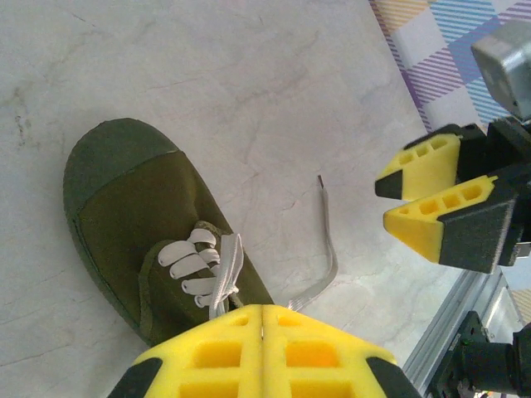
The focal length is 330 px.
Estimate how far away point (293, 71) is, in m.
0.42
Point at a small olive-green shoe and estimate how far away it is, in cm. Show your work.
Pixel: (137, 198)
Opposite edges: (84, 262), (208, 191)
Size in pixels = √((208 − 84)² + (262 − 191)²) = 143 px
Real size ≈ 9.6 cm
Distance = focal length × real size / size in pixels = 330 × 9.6 / 143 = 22.2 cm
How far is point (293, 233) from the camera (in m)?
0.34
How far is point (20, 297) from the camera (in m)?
0.19
